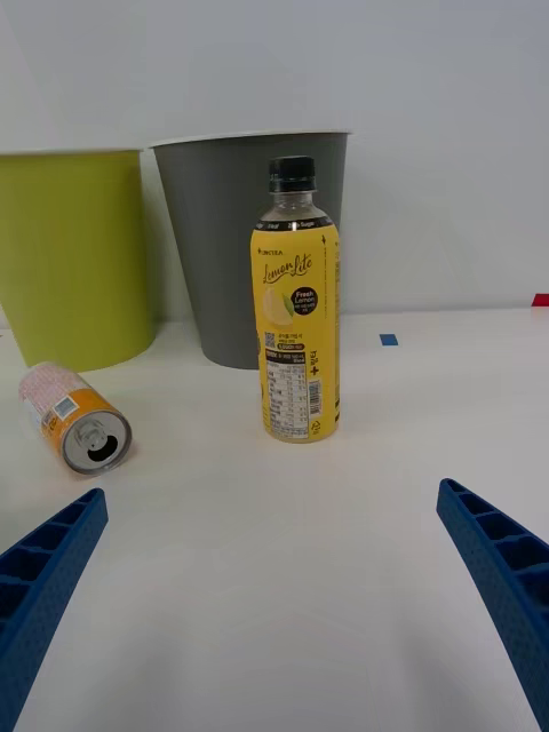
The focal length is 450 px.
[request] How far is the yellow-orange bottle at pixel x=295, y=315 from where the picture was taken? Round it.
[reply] About 31 cm.
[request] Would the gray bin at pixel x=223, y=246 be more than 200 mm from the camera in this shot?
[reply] Yes.
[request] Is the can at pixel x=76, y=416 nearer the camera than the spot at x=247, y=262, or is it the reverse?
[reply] The can at pixel x=76, y=416.
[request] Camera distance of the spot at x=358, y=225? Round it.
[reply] About 59 cm.
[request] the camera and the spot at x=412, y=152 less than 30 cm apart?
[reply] No.
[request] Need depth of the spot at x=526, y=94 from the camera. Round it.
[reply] About 51 cm.
